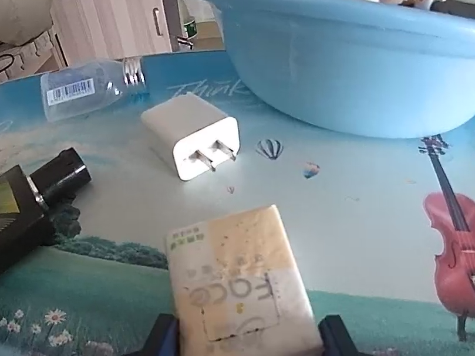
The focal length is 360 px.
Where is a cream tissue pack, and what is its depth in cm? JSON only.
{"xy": [241, 299], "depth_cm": 11.7}
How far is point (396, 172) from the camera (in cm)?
18.6
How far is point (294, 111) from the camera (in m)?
0.202
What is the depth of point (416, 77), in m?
0.145
